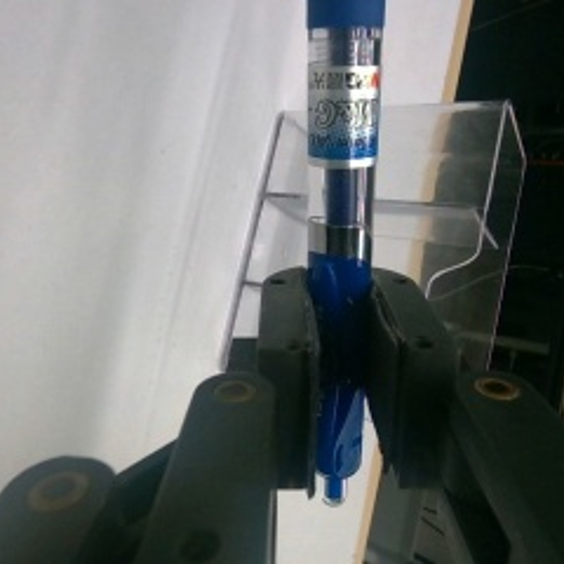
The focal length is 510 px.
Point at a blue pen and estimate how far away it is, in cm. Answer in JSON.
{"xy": [346, 212], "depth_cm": 9.1}
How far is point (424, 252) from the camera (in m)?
0.19
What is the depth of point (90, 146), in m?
0.16
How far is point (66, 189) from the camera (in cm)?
15.3
